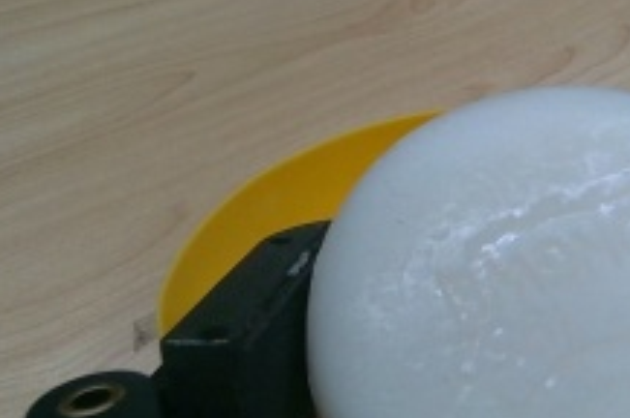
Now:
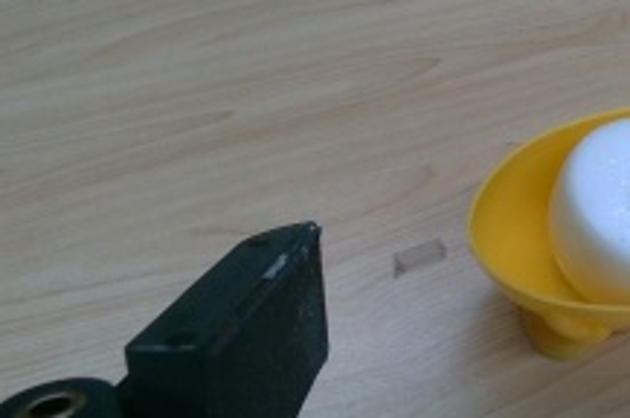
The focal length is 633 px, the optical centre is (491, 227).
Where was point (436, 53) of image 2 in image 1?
[190, 65]
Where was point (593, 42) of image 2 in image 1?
[378, 30]
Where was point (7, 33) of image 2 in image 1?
out of view
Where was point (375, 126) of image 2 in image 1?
[113, 164]
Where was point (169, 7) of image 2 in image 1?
out of view
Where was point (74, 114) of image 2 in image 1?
out of view
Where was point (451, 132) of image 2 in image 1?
[207, 159]
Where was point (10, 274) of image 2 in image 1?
out of view
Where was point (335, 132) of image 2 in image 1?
[61, 177]
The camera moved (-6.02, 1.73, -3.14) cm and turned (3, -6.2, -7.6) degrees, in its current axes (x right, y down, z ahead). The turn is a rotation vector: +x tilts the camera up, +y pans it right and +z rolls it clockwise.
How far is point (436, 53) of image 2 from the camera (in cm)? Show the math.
Match in image 1: (190, 65)
Lens distortion: small
Corrected for the turn = (190, 65) rotated by (-3, 6.2, 7.6) degrees = (293, 74)
Parallax in x = 293 - 436 = -143 px
Pixels from centre = 293 - 491 = -198 px
Depth = (focal length * move right - pixels from centre * move ahead) / parallax = (633 * (-6.02) - (-198) * (-3.14)) / (-143) = (-3810.66 - 621.72) / (-143) = -4432.38 / (-143) = 31.0 cm
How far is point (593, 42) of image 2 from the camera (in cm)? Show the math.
Match in image 1: (378, 30)
Lens distortion: small
Corrected for the turn = (378, 30) rotated by (-3, 6.2, 7.6) degrees = (473, 59)
Parallax in x = 473 - 593 = -120 px
Pixels from centre = 473 - 491 = -18 px
Depth = (focal length * move right - pixels from centre * move ahead) / parallax = (633 * (-6.02) - (-18) * (-3.14)) / (-120) = (-3810.66 - 56.52) / (-120) = -3867.18 / (-120) = 32.2 cm
